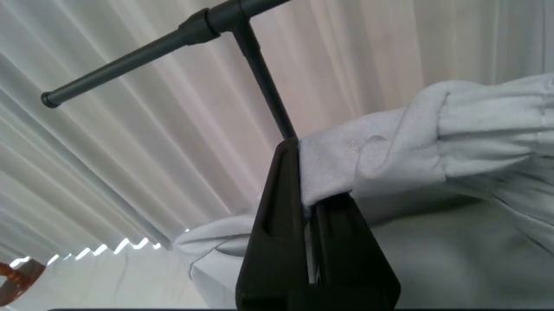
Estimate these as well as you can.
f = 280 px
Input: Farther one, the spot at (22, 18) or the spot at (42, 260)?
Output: the spot at (42, 260)
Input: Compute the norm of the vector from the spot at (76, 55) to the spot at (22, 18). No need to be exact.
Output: 177mm
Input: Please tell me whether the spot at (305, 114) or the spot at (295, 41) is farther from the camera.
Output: the spot at (305, 114)
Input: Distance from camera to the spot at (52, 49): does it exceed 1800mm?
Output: no
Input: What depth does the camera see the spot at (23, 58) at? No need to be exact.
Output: 1043mm
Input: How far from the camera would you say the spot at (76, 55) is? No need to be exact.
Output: 1021mm
